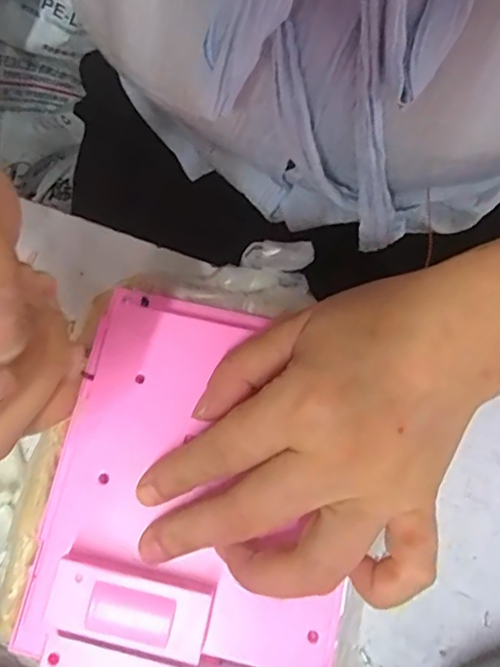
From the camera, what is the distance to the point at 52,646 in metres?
0.220

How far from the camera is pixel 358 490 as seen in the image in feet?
0.649

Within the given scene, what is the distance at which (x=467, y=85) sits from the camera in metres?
0.212

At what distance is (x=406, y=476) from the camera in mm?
206

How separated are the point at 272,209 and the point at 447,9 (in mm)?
168

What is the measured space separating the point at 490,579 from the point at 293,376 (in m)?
0.173

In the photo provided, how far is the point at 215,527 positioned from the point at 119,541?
0.161ft

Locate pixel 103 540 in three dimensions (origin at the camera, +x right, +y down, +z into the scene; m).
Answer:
(-0.060, 0.085, 0.228)

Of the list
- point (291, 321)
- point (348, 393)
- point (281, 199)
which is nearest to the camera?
point (348, 393)

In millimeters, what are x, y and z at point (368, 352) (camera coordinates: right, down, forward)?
(42, 7, 200)

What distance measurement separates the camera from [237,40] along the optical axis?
0.184m

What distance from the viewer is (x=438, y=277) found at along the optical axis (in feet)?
0.728

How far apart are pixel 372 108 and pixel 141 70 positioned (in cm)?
10.5

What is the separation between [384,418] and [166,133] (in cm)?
26.0

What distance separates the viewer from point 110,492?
0.232 m

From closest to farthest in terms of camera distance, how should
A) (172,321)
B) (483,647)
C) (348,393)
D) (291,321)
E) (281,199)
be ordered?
(348,393) < (291,321) < (172,321) < (483,647) < (281,199)

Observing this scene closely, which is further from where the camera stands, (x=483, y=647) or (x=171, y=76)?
(x=483, y=647)

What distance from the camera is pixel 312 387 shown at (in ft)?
0.638

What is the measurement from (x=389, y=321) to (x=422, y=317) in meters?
0.012

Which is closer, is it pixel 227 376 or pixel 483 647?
pixel 227 376

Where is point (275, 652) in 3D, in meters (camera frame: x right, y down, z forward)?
(0.010, 0.126, 0.224)

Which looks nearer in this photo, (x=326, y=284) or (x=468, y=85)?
(x=468, y=85)

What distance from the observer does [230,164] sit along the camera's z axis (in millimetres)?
333
